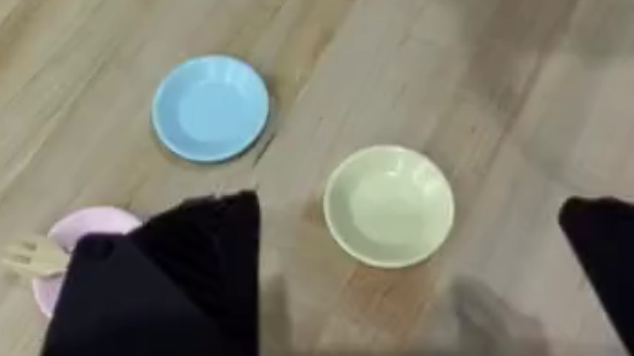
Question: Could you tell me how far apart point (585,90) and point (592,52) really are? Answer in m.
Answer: 0.030

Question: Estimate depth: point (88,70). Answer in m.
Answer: 0.468

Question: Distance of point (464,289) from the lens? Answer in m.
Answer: 0.409

